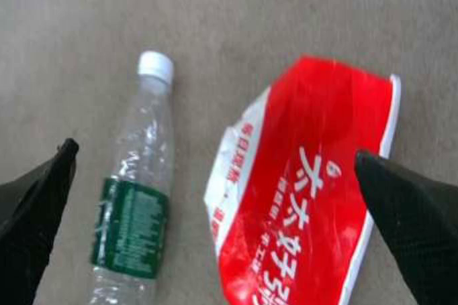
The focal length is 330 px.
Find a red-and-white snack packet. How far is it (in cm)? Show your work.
Pixel: (299, 211)
Edge pixels: (205, 189), (371, 228)
Span in the image = sqrt((371 - 205)^2 + (228 - 189)^2) = 171 px
Actual span: about 10.2 cm
Depth = focal length * actual span / span in the image = 330 * 10.2 / 171 = 19.7 cm
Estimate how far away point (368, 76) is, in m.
0.209
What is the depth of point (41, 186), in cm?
9.8
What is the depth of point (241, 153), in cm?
20.7
